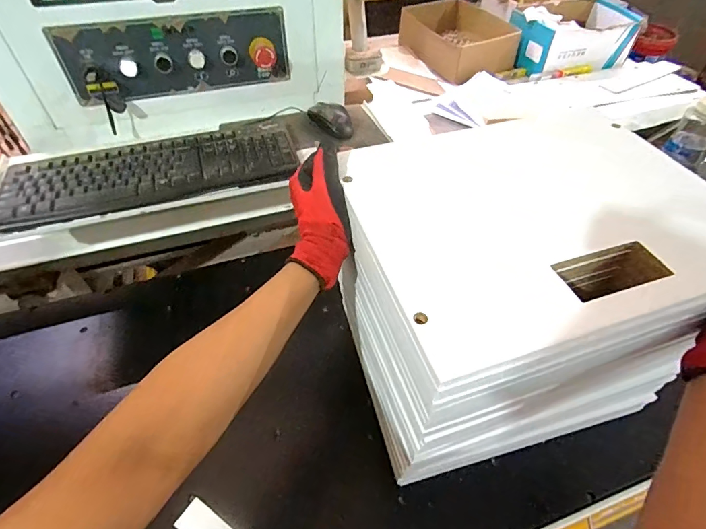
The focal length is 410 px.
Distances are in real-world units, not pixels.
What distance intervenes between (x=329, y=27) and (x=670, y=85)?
2.999 feet

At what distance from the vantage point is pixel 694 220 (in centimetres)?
39.7

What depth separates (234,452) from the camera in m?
0.586

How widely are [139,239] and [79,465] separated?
52.0 cm

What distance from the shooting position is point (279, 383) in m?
0.639

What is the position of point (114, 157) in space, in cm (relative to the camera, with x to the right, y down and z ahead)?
(-38.5, -17.2, 66.5)

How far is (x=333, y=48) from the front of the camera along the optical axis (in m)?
0.781

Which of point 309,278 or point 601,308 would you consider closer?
point 601,308

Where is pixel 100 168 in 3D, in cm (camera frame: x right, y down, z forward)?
(-39.6, -15.0, 64.7)

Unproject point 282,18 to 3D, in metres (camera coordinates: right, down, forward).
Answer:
(-0.124, -0.432, 0.719)

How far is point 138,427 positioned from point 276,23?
0.687 meters

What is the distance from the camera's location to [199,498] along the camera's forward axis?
538 millimetres

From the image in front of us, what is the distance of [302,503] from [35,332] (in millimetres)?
540

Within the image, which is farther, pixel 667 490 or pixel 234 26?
pixel 234 26

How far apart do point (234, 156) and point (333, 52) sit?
0.298m

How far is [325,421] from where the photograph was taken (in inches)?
24.34

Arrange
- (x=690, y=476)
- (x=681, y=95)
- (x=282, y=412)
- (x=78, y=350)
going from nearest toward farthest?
(x=690, y=476)
(x=282, y=412)
(x=78, y=350)
(x=681, y=95)

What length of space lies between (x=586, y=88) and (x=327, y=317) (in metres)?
0.912

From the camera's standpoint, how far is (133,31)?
0.667 metres

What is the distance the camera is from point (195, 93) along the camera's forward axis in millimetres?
758

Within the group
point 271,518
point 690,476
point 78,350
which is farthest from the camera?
point 78,350

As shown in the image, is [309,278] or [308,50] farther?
[308,50]

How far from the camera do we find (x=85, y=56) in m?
0.659
